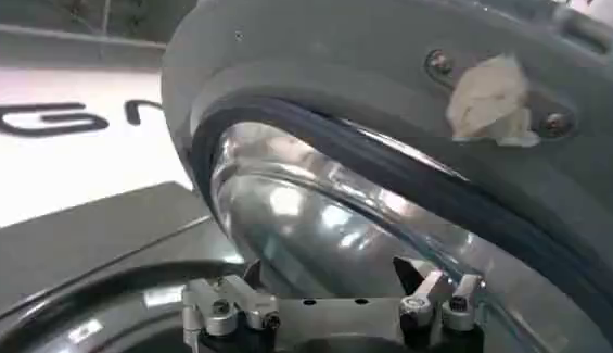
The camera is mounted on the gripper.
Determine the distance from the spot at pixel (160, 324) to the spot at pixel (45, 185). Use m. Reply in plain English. A straight line from the spot at pixel (160, 324) to the spot at pixel (45, 185) would be 1.56 m long.
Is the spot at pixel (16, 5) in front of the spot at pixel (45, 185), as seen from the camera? no
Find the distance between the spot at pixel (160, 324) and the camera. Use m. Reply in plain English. In this image, the depth of the spot at pixel (160, 324) is roughly 0.45 m.
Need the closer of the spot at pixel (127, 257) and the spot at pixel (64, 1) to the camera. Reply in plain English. Looking at the spot at pixel (127, 257) and the spot at pixel (64, 1), the camera sits closer to the spot at pixel (127, 257).
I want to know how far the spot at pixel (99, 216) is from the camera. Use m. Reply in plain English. The spot at pixel (99, 216) has a depth from the camera of 0.54 m.
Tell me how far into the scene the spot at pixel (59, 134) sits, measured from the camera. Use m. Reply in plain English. The camera is separated from the spot at pixel (59, 134) by 2.00 m.
